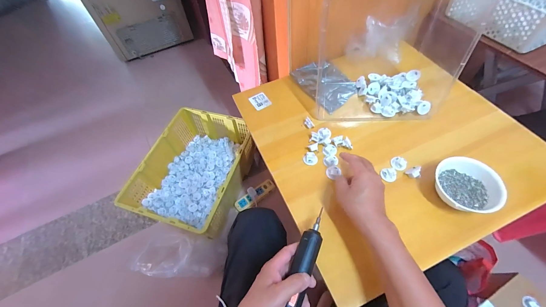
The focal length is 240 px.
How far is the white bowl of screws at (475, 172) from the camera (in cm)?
47.7
